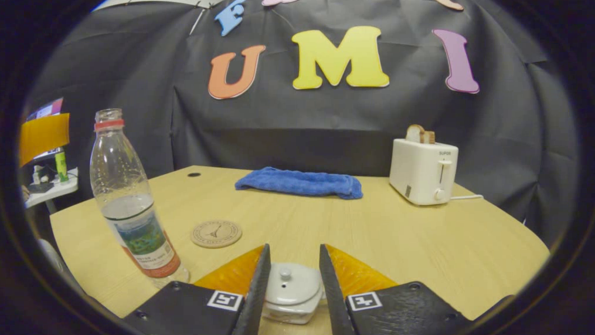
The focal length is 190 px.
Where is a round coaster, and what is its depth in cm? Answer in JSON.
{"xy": [216, 234], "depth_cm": 27.7}
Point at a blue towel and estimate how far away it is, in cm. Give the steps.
Pixel: (297, 182)
Endpoints: (243, 177), (360, 187)
Apparent size = √((360 − 243)² + (187 − 177)²) = 117 px
Physical size ≈ 36.4 cm
Depth = focal length × physical size / apparent size = 190 × 36.4 / 117 = 59.1 cm
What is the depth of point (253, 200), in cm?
45.2
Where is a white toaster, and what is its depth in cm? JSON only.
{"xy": [425, 162], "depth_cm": 36.1}
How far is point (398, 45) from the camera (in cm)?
47.6
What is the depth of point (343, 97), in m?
0.610
